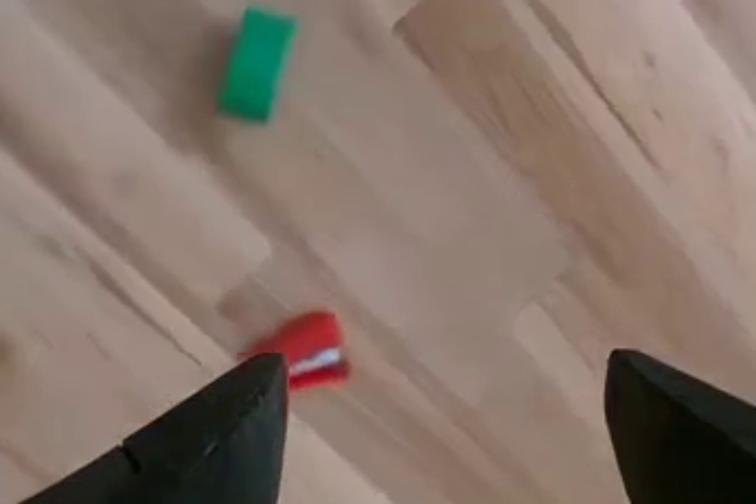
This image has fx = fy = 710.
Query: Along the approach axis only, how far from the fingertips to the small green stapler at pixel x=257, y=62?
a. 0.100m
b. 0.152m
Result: b
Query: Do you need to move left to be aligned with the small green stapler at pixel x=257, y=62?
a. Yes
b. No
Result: a
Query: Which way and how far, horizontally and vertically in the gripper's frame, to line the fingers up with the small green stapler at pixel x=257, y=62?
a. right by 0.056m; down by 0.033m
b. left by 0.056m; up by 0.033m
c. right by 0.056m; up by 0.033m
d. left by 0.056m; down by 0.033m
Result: b
